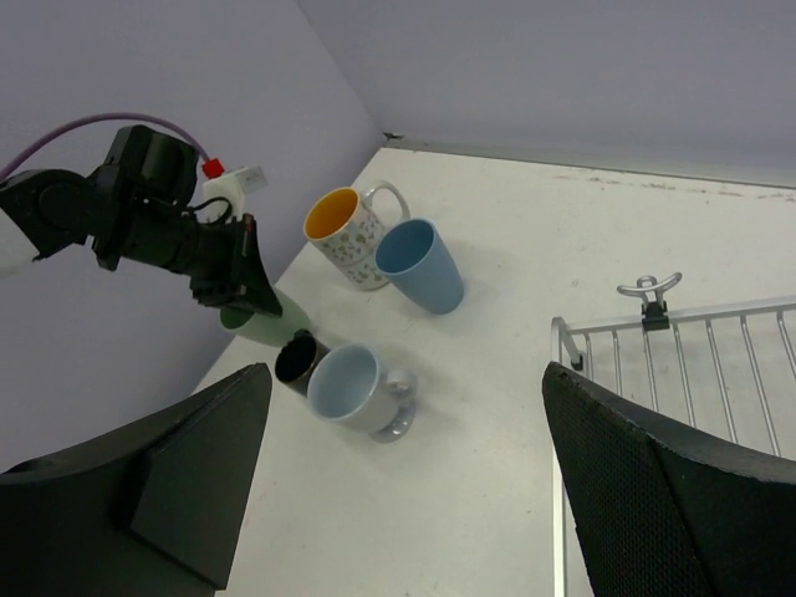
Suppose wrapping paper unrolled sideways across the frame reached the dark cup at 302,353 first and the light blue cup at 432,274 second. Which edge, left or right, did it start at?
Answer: left
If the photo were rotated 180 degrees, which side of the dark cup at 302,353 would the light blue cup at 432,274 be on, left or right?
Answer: left
